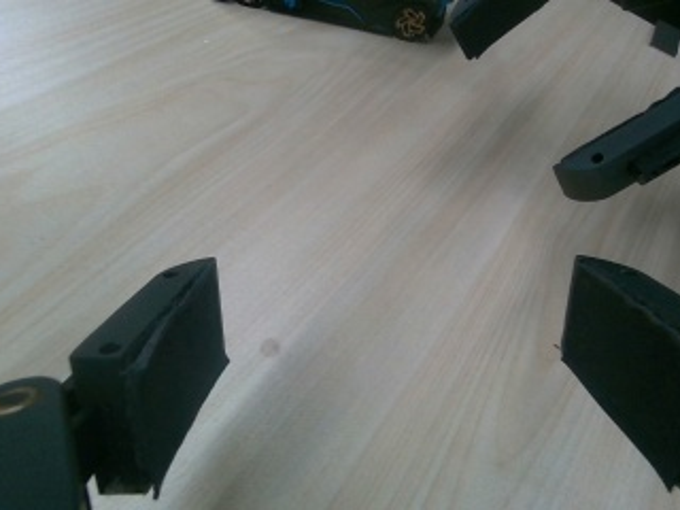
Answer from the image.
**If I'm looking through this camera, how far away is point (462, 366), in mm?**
162 millimetres

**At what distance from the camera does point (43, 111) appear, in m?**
0.183 metres

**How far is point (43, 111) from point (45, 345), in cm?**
10.0 centimetres

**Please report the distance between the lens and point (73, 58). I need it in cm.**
20.2 centimetres

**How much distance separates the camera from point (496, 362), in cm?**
16.5 centimetres

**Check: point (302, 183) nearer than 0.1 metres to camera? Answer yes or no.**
no

